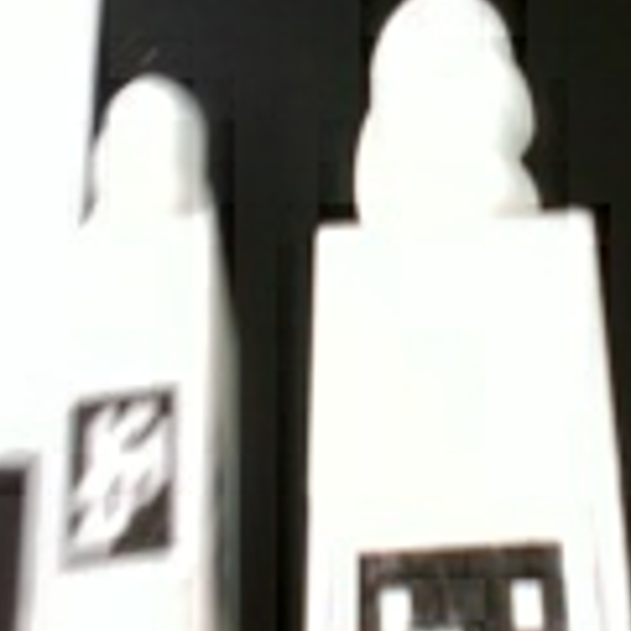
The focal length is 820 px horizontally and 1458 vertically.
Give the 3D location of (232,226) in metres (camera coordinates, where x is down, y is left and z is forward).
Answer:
(-0.013, 0.022, 0.219)

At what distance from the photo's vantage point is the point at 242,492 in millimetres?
196

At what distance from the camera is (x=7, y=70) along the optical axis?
23.9cm

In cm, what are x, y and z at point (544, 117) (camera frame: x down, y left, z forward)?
(-3.1, -6.4, 22.5)

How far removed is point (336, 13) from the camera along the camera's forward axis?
239 mm

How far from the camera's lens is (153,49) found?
0.779 ft

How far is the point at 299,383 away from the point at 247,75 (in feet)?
0.189

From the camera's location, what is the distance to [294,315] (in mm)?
210

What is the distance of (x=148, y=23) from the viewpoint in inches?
9.48

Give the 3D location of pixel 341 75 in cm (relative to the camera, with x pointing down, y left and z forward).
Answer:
(-3.8, -0.7, 23.3)

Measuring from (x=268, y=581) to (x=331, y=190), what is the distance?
64 millimetres

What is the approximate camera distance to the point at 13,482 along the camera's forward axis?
200mm

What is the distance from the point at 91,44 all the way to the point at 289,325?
77mm

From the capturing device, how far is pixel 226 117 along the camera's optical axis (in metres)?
0.230

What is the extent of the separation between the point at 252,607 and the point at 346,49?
9.6cm

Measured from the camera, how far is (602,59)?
230mm

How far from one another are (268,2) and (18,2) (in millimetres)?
70

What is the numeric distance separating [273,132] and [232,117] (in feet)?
0.039
